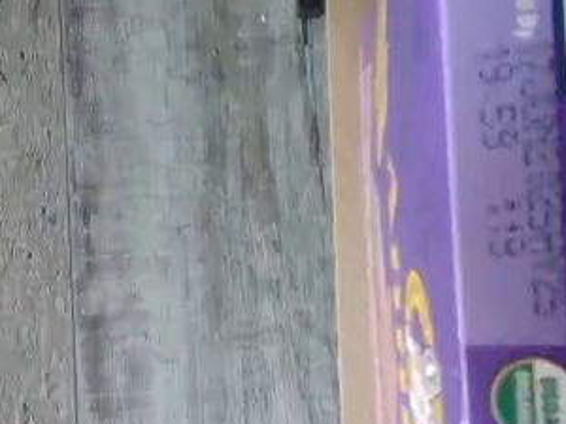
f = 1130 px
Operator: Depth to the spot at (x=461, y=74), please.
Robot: It's roughly 13.2 centimeters from the lens.
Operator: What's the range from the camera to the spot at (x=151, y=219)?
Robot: The spot at (x=151, y=219) sits about 40.2 centimeters away.
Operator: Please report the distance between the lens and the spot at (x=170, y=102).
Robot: The camera is 40.2 centimeters from the spot at (x=170, y=102).
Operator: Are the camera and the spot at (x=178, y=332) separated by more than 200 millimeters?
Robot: yes
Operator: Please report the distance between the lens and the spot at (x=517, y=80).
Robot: Looks like 13.1 centimeters.
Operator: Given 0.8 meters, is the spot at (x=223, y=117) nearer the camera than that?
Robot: yes
